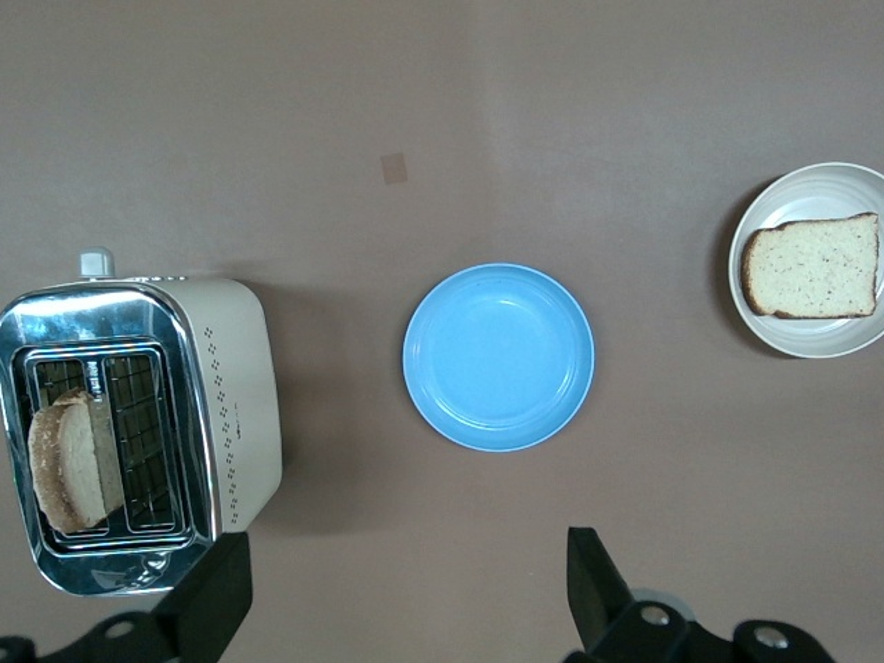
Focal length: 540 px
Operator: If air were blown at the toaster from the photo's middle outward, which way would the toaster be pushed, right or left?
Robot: left
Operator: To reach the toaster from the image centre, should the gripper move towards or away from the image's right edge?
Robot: away from
